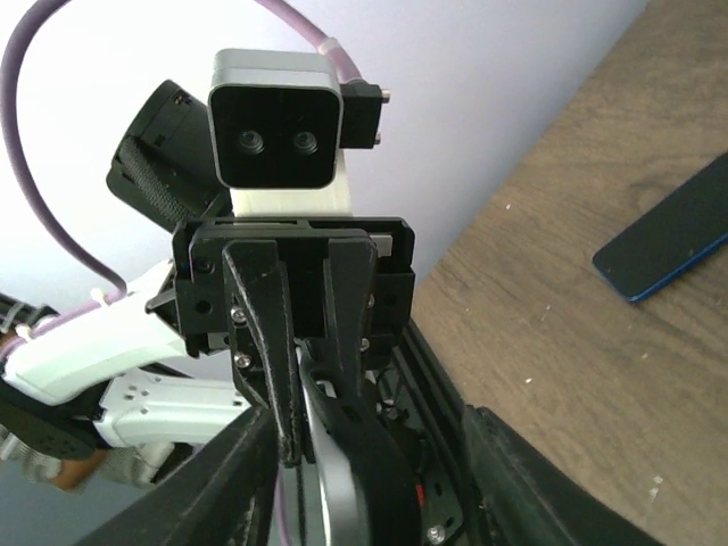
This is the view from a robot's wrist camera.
Input: Is the phone located at (678, 232) leftward or rightward of the gripper?
Output: right
Input: In gripper-forward terms, how far away is the phone located at (678, 232) from the tips? Roughly is fine.
Output: approximately 281 millimeters
